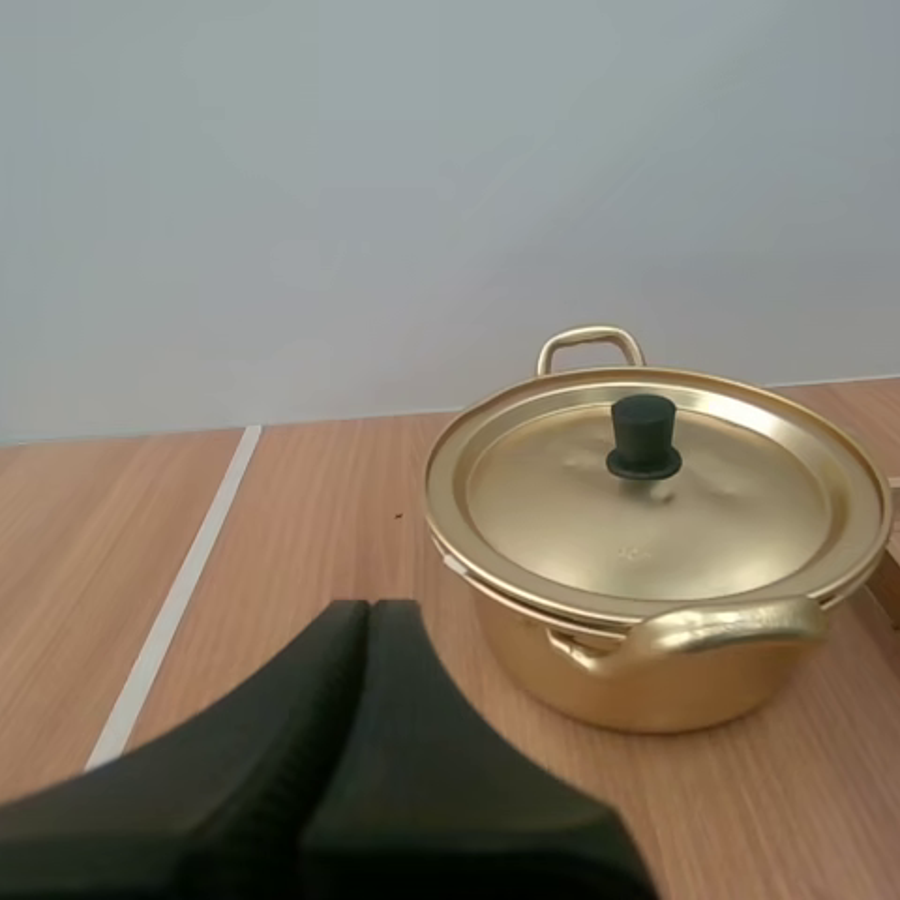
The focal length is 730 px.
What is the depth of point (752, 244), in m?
0.431
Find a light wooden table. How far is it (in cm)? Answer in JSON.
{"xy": [10, 565], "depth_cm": 38.5}
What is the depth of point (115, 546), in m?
0.393
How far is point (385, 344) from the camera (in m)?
0.467
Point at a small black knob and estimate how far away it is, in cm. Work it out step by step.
Pixel: (644, 437)
Opposite edges: (644, 394), (644, 480)
Apparent size = 480 - 394 = 86 px
Real size ≈ 3.2 cm
Distance = focal length * real size / apparent size = 730 * 3.2 / 86 = 27.2 cm
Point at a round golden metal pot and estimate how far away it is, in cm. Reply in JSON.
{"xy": [664, 647], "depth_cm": 19.3}
